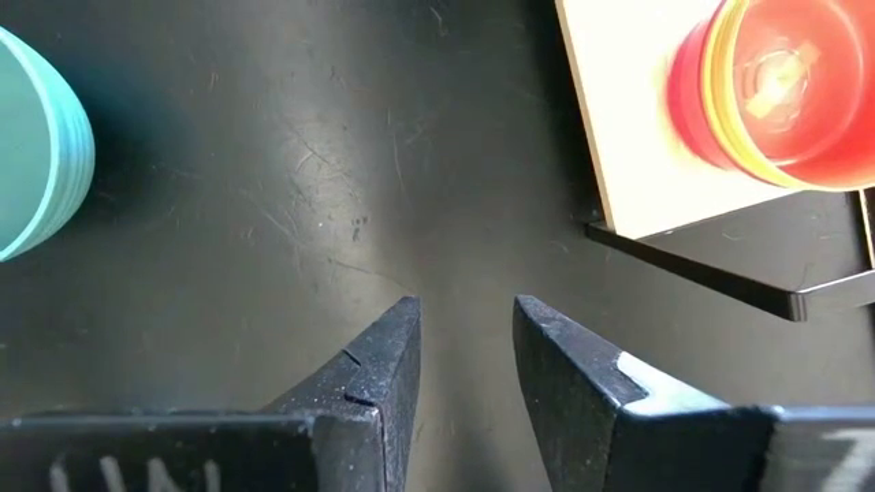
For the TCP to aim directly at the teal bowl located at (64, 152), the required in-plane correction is 21.1 centimeters to the left and 2.0 centimeters up.
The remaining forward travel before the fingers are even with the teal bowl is 14.4 centimeters.
